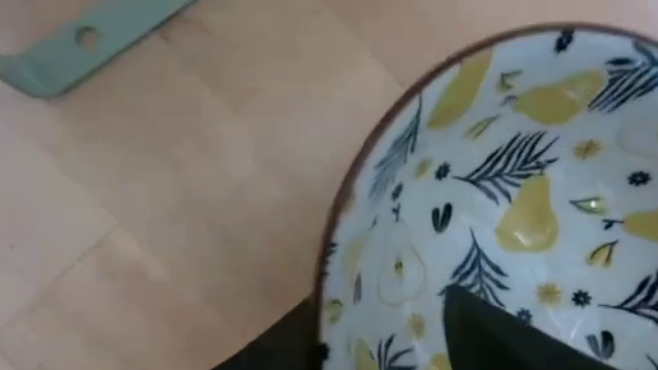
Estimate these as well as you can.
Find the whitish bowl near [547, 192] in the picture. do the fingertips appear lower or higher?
In the picture, the fingertips appear lower than the whitish bowl near [547, 192].

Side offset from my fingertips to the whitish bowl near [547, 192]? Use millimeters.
Close to 51 millimeters right.

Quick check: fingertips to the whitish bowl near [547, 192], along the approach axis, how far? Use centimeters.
2.5 centimeters.

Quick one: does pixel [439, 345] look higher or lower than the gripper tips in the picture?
In the picture, pixel [439, 345] appears lower than the gripper tips.

